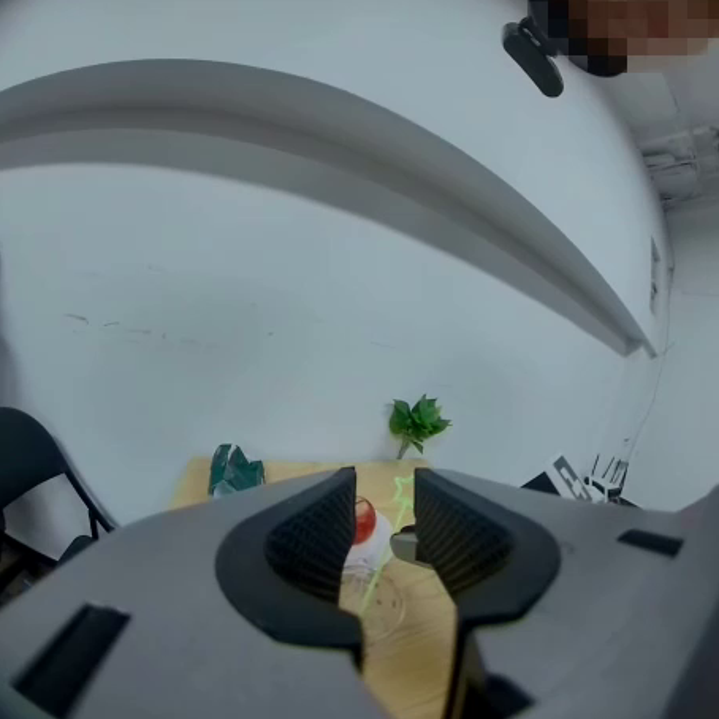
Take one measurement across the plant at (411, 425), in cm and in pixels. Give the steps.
Real size ≈ 14.6 cm
Edges: (392, 431), (441, 417)
Apparent size = sqrt((441 - 392)^2 + (431 - 417)^2) = 51 px
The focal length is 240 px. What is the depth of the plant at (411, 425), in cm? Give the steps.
Depth = focal length * real size / apparent size = 240 * 14.6 / 51 = 68.7 cm
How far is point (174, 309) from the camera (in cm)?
39.2
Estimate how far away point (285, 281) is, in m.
0.477
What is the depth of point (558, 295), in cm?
87.1
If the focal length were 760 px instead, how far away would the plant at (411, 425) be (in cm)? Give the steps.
Depth = focal length * real size / apparent size = 760 * 14.6 / 51 = 217.6 cm
